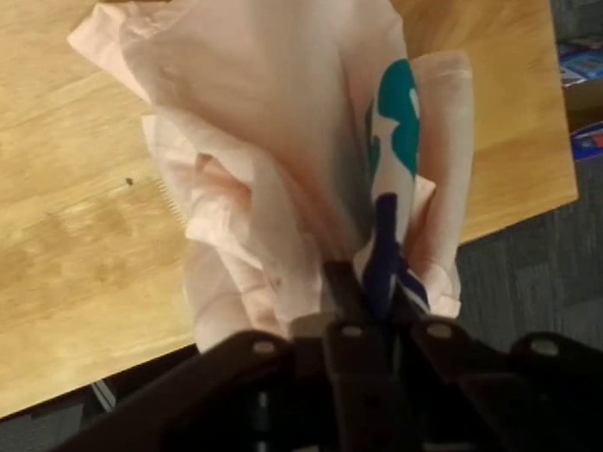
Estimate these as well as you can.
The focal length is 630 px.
Q: Need depth of the spot at 576,52 from the camera.
A: 1.470 m
Q: Need depth of the spot at 543,157 from the camera.
A: 0.475 m
Q: Need depth of the spot at 9,195 from the camera.
A: 0.416 m
